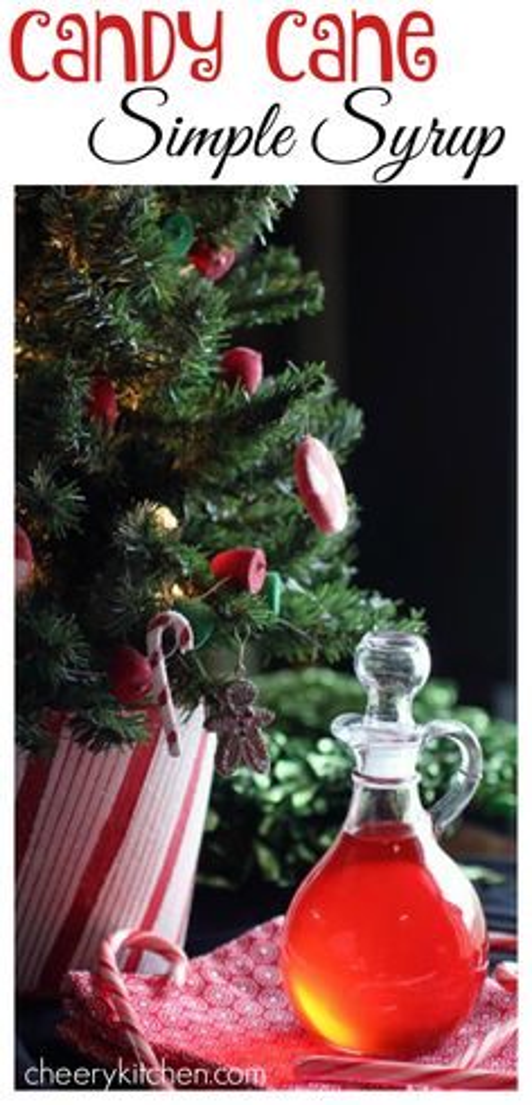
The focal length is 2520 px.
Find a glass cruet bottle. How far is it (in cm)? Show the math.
Position in the image: (391, 880)
Edges: (377, 1052), (404, 637)
Apparent span = sqrt((404 - 377)^2 + (1052 - 637)^2) = 416 px
True span: about 17.4 cm
Depth = focal length * true span / apparent span = 2520 * 17.4 / 416 = 105.4 cm
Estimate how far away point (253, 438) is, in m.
1.14
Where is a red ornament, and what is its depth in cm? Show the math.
Position in the image: (321, 485)
Edges: (307, 436), (334, 531)
Apparent span = sqrt((334 - 307)^2 + (531 - 436)^2) = 99 px
True span: about 4.3 cm
Depth = focal length * true span / apparent span = 2520 * 4.3 / 99 = 109.5 cm
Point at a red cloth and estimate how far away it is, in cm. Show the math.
Position in the image: (235, 1018)
Edges: (68, 1009), (515, 1045)
Apparent span = sqrt((515 - 68)^2 + (1045 - 1009)^2) = 448 px
True span: about 19.7 cm
Depth = focal length * true span / apparent span = 2520 * 19.7 / 448 = 110.8 cm
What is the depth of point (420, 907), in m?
1.05
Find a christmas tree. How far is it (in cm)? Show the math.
Position in the image: (170, 454)
Edges: (161, 188), (179, 702)
Apparent span = sqrt((179 - 161)^2 + (702 - 188)^2) = 514 px
True span: about 23.1 cm
Depth = focal length * true span / apparent span = 2520 * 23.1 / 514 = 113.3 cm
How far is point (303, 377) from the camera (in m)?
1.12
